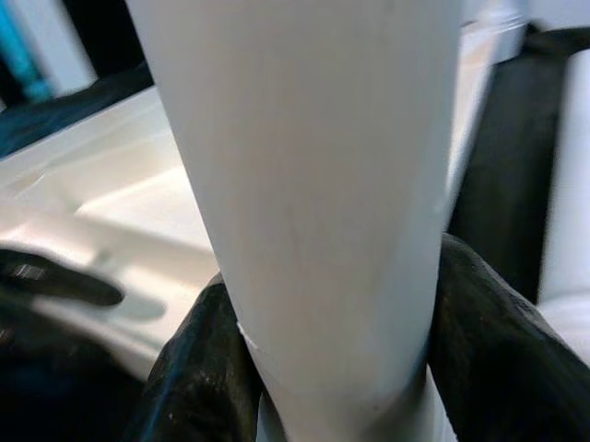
1. Is pixel (407, 181) or pixel (77, 271) the nearer one?
pixel (407, 181)
2. From where the camera stands, is pixel (276, 401) or pixel (72, 328) closer?
pixel (276, 401)
3. What distance separates pixel (252, 413) from the camera in millimeters?
63 mm
4. how far is pixel (276, 401) from pixel (252, 413) in real life
Give it in millimeters.
6 mm
5. Estimate depth: pixel (460, 407). Give it in millimeters.
62 mm
